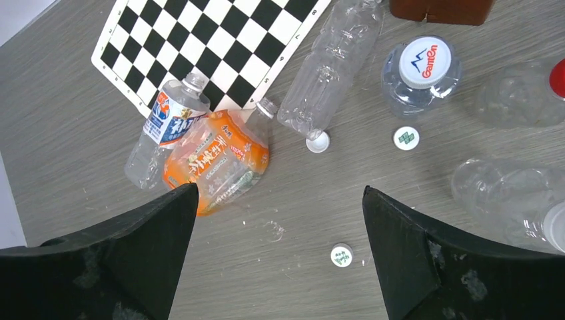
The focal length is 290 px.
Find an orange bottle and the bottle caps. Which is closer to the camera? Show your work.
Orange bottle: pixel (216, 161), depth ≈ 40.3 cm
Bottle caps: pixel (406, 138), depth ≈ 35.0 cm
Comparison: 35.0 < 40.3
Closer: bottle caps
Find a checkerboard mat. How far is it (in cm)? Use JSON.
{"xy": [200, 40], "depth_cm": 45.4}
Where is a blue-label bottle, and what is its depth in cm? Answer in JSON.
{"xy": [166, 130], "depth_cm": 41.3}
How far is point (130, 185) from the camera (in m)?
0.53
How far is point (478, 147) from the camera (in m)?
0.33
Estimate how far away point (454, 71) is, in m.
0.20
